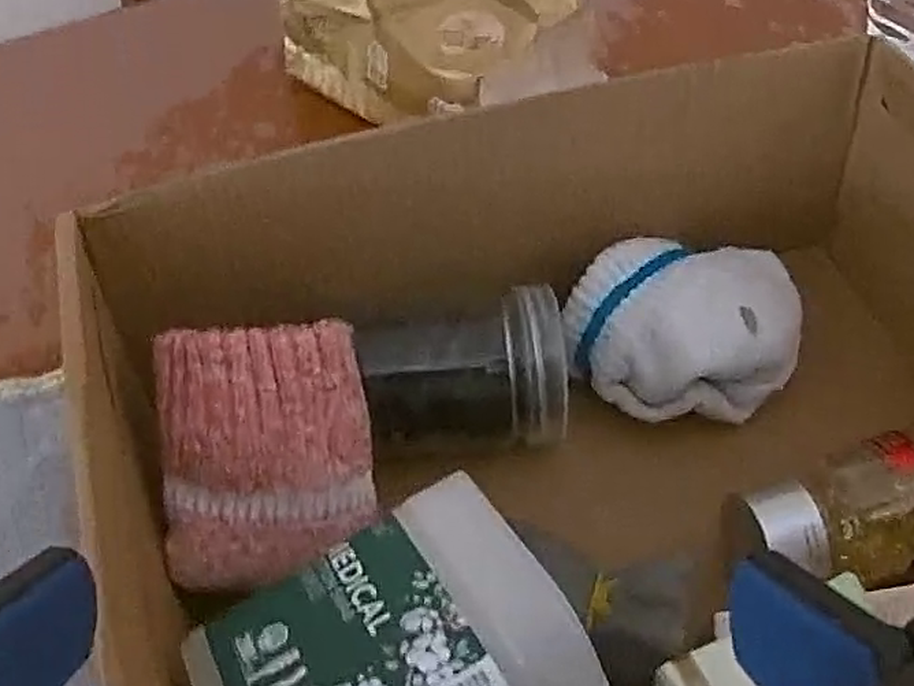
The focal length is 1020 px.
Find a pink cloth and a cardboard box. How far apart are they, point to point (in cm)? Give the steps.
Pink cloth: pixel (262, 410), depth ≈ 28.1 cm
Cardboard box: pixel (907, 230), depth ≈ 34.6 cm
Offset across the image ≈ 23.3 cm
Depth offset = 34.6 − 28.1 = 6.5 cm
Straight-line distance = √(offset across the image² + depth offset²) = √(23.3² + 6.5²) = 24.2 cm
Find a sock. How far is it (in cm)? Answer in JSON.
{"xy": [672, 329], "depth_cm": 32.5}
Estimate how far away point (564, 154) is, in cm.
32.8
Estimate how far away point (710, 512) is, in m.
0.328
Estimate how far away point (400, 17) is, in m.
0.435
